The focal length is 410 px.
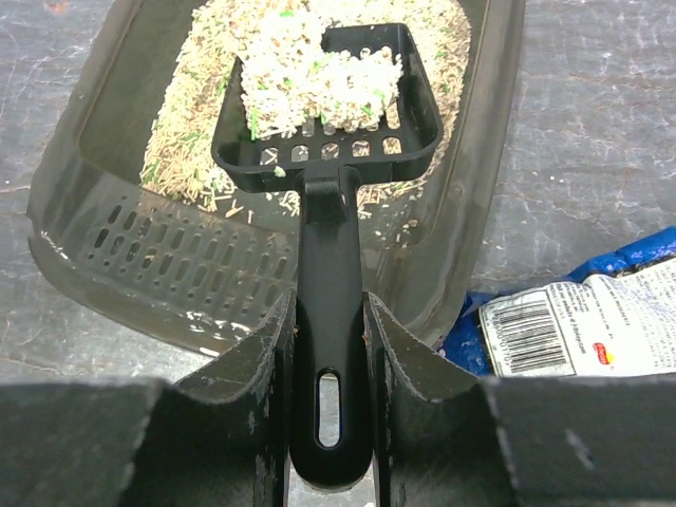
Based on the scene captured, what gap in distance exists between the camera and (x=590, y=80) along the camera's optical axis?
0.341 meters

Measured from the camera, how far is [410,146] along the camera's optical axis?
0.203m

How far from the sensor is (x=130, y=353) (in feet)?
0.915

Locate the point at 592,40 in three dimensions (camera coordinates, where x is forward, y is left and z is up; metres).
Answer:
(0.353, -0.221, 0.184)

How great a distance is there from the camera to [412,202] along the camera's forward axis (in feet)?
1.004

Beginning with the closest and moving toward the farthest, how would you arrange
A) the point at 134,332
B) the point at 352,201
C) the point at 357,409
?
the point at 357,409
the point at 352,201
the point at 134,332

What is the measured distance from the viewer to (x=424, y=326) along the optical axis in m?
0.208

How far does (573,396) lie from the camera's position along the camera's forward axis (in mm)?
33

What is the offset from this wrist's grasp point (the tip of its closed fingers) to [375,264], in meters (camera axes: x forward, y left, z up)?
(0.073, -0.023, 0.013)

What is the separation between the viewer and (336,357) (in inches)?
4.80

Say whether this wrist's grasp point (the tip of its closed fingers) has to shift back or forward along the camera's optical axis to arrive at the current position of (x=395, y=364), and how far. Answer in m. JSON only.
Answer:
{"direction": "back", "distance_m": 0.064}

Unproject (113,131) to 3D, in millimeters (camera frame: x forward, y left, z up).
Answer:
(270, 147, 81)

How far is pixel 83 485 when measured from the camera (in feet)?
0.096

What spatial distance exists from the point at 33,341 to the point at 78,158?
140 millimetres

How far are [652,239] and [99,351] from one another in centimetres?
35.4

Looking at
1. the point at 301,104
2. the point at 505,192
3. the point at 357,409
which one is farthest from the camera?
the point at 505,192

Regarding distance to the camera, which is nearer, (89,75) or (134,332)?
(89,75)

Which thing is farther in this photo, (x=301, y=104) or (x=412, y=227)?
(x=412, y=227)

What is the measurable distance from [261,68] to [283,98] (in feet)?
0.069

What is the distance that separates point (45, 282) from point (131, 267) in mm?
123

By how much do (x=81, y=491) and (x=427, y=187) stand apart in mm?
300

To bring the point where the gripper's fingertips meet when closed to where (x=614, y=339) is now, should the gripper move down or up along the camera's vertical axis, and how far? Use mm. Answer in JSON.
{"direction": "down", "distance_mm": 26}

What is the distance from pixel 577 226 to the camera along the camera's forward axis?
0.305 meters

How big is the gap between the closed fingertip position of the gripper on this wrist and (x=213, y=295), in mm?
91

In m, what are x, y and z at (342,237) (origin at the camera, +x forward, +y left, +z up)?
(0.147, -0.002, 0.006)

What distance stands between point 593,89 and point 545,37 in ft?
0.202
